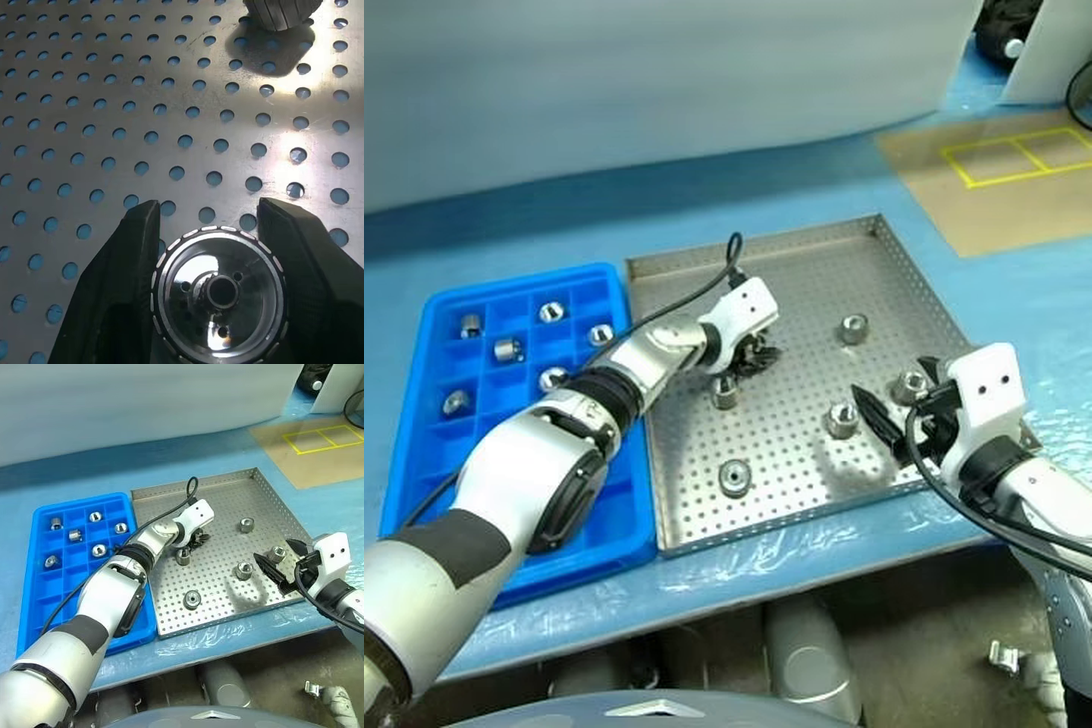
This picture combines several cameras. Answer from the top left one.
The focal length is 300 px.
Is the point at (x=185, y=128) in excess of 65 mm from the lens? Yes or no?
Yes.
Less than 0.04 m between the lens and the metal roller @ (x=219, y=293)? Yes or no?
No.
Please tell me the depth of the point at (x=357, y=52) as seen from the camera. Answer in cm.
14.4
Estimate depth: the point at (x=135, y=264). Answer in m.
0.069
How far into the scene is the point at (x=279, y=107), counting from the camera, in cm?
13.8
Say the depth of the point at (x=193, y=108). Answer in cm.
14.5
